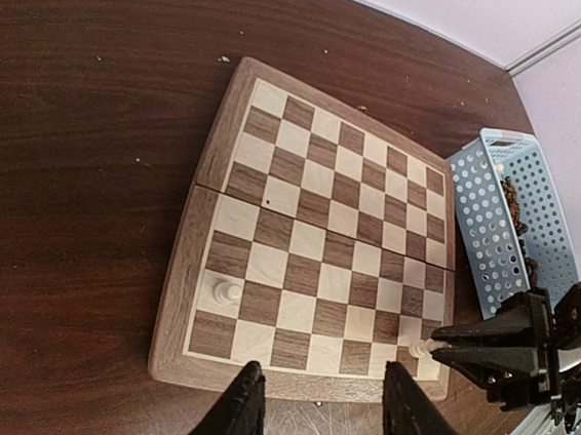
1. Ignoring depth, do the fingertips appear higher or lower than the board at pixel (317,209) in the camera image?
lower
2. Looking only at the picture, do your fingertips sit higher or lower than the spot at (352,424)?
higher
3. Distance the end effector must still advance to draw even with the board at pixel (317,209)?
203mm
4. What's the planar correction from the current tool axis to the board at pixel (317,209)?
7mm to the left / 44mm down
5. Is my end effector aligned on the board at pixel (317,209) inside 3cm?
no
